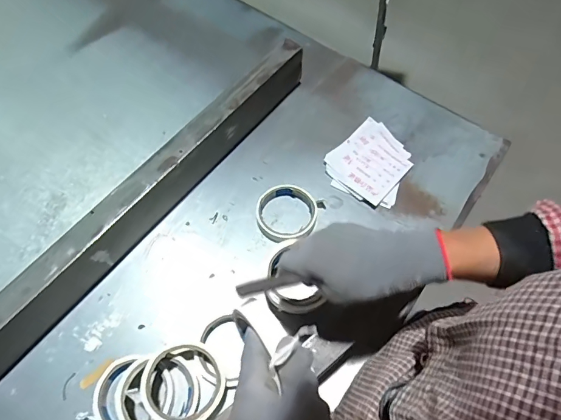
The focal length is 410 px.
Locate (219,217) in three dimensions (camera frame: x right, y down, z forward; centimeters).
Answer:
(-9.2, 1.1, 61.1)

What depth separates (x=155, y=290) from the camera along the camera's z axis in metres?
0.560

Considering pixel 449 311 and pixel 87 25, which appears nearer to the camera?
pixel 449 311

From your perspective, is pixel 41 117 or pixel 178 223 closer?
pixel 178 223

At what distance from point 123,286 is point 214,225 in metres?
0.151

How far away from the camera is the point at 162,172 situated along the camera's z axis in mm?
556

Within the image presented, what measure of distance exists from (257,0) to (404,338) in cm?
170.7

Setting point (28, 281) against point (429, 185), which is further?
point (429, 185)

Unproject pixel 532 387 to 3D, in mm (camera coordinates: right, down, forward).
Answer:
(134, 95, 212)

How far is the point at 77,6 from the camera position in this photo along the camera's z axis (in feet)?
2.708

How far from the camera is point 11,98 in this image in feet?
2.378

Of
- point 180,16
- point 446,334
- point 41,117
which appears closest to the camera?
point 446,334

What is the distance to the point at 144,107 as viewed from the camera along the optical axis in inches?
27.67

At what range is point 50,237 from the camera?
0.588m

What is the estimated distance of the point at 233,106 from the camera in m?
0.602

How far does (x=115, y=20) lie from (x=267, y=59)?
349 millimetres

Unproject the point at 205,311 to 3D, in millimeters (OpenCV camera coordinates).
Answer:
(-101, 138, 550)

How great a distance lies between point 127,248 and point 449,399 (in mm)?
443

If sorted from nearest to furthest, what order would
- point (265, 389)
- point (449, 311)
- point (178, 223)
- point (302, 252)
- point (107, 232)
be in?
point (265, 389), point (302, 252), point (449, 311), point (107, 232), point (178, 223)

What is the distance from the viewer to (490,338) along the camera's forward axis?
0.847ft

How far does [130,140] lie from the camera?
0.670m

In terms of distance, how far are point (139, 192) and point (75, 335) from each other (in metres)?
0.203

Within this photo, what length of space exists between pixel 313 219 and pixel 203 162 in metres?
0.184
